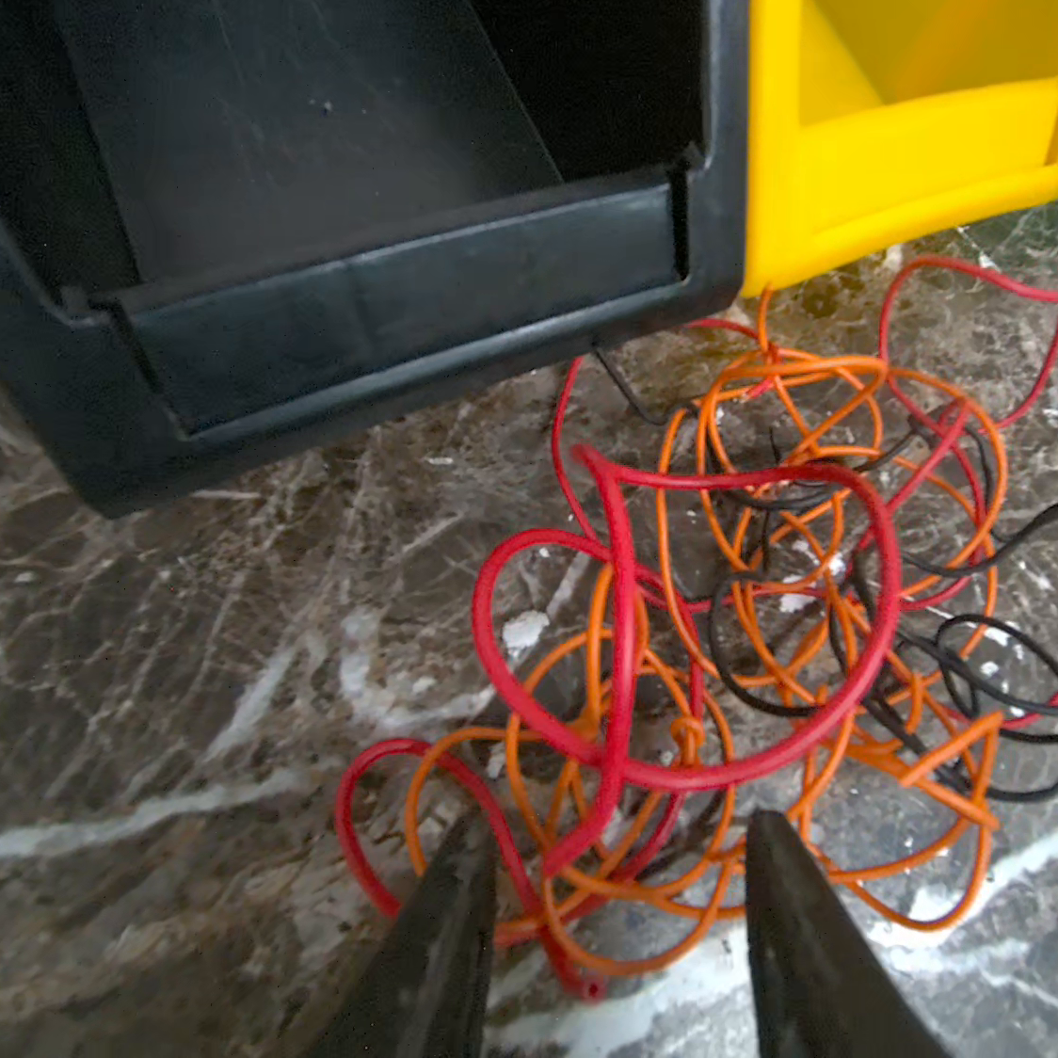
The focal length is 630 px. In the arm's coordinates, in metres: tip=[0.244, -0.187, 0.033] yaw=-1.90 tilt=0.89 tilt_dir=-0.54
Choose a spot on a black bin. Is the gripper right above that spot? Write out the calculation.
Black bin: at (359, 320)
Going straight down, the gripper lands at: (577, 843)
Error right in the picture ≈ -0.045 m
Error up in the picture ≈ 0.073 m
Picture right, in the arm's axes = (cos(yaw), sin(yaw)) = (cos(-1.90), sin(-1.90)) = (-0.323, -0.946)
Picture up, in the arm's axes = (-sin(yaw), cos(yaw)) = (0.946, -0.323)
Move = error right × picture right + error up × picture up = -0.045 × (-0.323, -0.946) + 0.073 × (0.946, -0.323) = (0.084, 0.019) m
New position = tip + move = (0.244, -0.187) + (0.084, 0.019) = (0.328, -0.168) m
Length of the move = √(0.084² + 0.019²) = 0.086 m
Lined up (within 0.02 m)? 0.086 ≥ 0.02, so no
